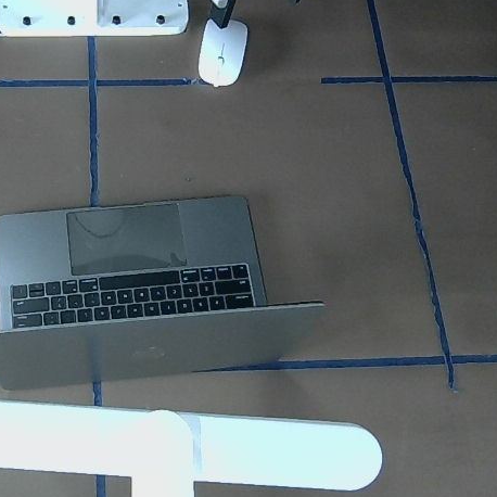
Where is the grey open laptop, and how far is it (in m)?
(59, 308), 0.852 m
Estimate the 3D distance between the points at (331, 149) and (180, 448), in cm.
61.5
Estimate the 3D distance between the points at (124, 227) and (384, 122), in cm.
38.5
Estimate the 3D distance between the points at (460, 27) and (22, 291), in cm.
72.7
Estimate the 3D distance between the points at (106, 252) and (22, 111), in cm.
23.8
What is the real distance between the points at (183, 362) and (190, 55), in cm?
43.5
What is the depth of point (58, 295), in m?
0.86
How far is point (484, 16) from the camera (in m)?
1.07
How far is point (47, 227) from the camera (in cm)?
89.3
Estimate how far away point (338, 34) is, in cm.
105.8
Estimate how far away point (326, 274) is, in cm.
89.7
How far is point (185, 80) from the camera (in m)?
1.01
